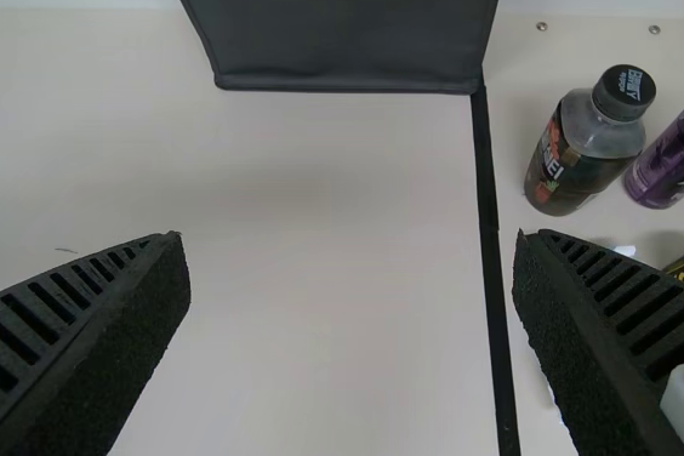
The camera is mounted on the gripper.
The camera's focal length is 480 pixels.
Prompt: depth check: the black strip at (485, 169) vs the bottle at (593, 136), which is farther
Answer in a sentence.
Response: Ranking the black strip at (485, 169) and the bottle at (593, 136) by depth, the farther comes out as the black strip.

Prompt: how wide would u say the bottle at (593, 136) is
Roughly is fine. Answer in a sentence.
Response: From the image, the width of the bottle at (593, 136) is estimated at 0.08 m.

